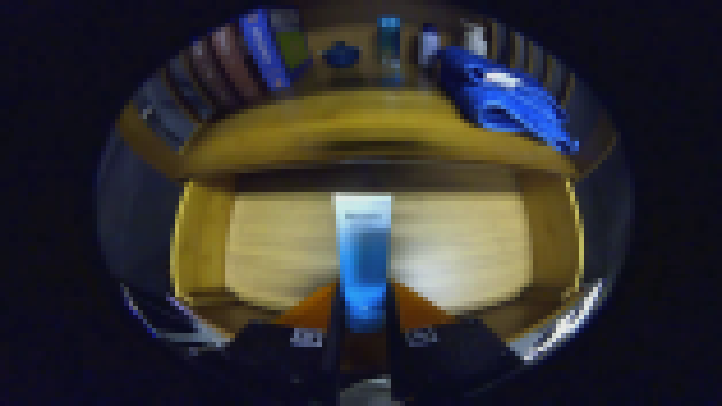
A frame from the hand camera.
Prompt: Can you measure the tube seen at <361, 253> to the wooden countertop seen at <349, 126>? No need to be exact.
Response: About 13 cm

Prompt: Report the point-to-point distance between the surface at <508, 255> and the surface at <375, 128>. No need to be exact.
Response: About 27 cm

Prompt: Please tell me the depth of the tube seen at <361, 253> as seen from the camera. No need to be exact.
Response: About 11 cm

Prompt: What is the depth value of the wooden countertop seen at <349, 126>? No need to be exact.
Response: About 16 cm

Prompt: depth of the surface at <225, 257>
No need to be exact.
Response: About 23 cm

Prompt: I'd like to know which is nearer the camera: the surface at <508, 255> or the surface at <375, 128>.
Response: The surface at <375, 128>

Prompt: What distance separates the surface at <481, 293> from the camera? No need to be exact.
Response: About 19 cm

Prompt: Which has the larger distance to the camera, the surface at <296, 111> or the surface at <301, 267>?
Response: The surface at <301, 267>

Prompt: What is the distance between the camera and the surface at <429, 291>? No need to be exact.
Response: About 20 cm

